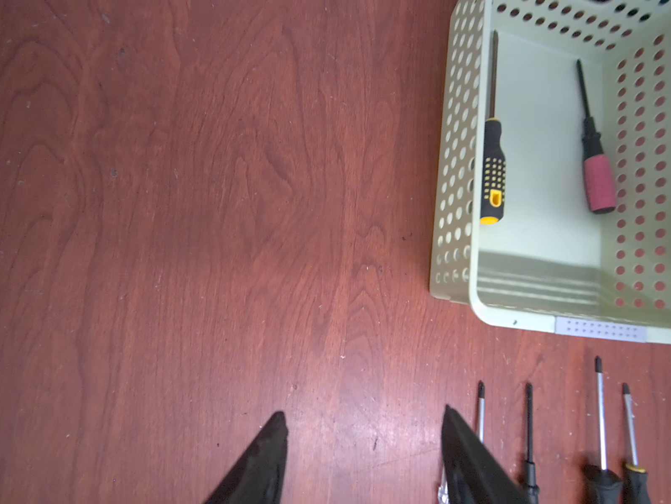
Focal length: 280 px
A tool is carried from the red-handled screwdriver at pixel (598, 177) straight over to the black-and-yellow dotted screwdriver at pixel (492, 212). Does it head left or right in the picture?
Answer:
Left.
From the camera's view, the space between the black-and-yellow dotted screwdriver at pixel (492, 212) and the red-handled screwdriver at pixel (598, 177) lies on which side of the red-handled screwdriver at pixel (598, 177), left or right?
Answer:
Left.
